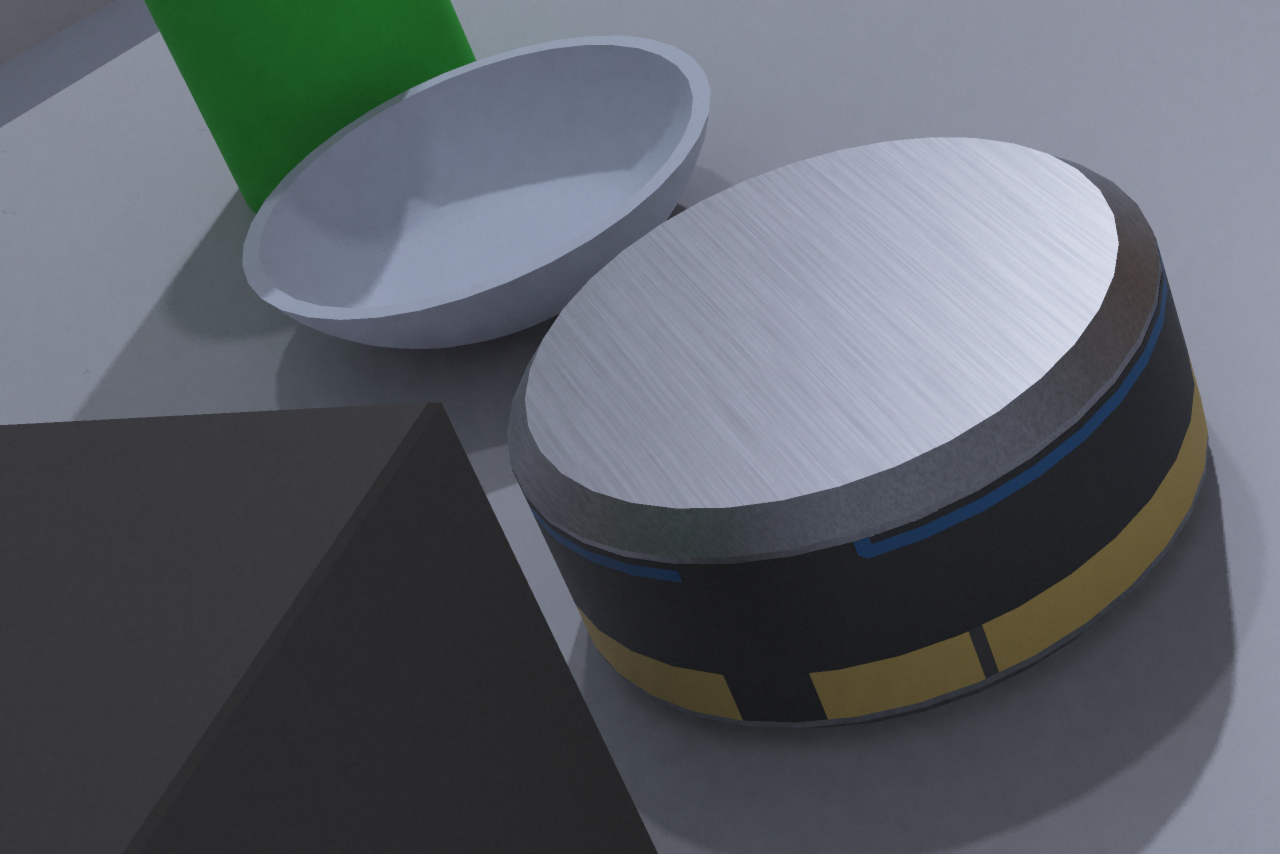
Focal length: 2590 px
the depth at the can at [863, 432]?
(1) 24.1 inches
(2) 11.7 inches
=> 2
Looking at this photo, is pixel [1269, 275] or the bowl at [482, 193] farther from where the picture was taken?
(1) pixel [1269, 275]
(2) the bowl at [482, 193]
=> 2
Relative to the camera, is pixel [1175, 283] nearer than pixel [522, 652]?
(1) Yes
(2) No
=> 2
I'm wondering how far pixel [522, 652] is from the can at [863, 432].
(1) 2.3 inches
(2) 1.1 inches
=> 1
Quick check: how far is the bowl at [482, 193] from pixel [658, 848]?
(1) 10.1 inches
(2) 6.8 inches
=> 2
